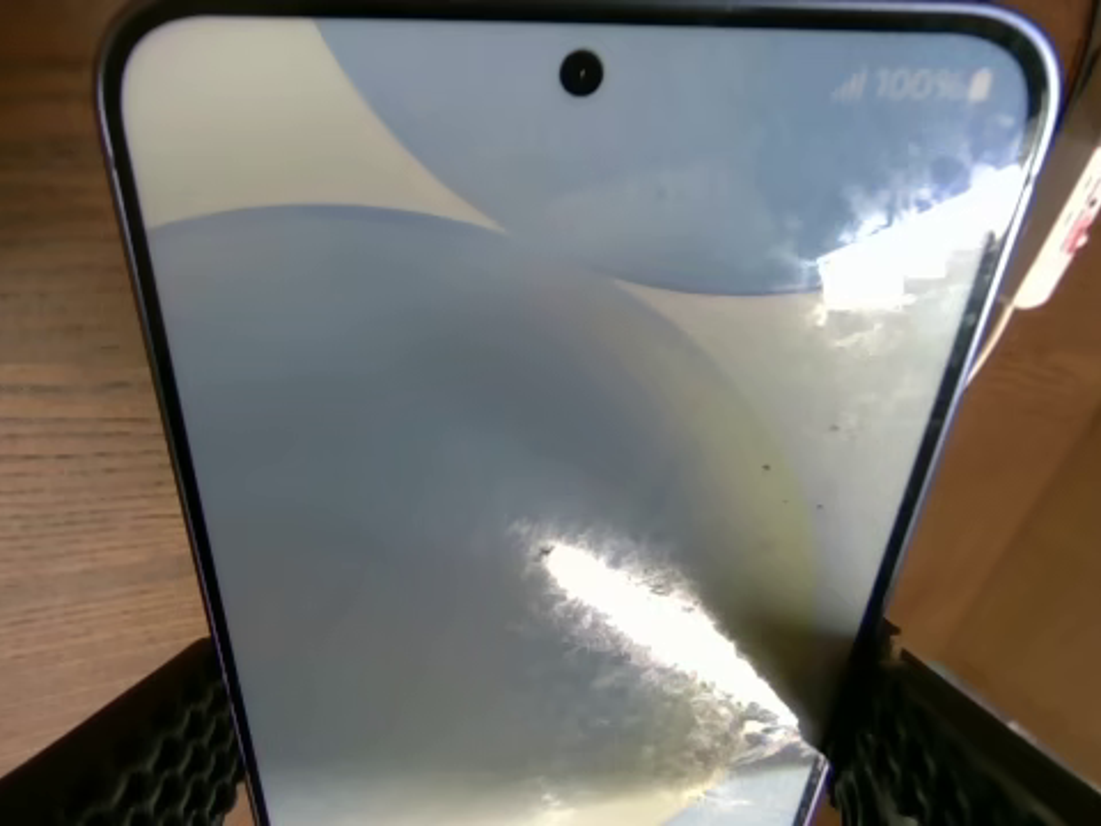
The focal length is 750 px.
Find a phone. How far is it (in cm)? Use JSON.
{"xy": [567, 253], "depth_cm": 6.3}
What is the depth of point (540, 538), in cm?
7.9
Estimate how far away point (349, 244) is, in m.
0.063
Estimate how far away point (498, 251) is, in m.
0.063
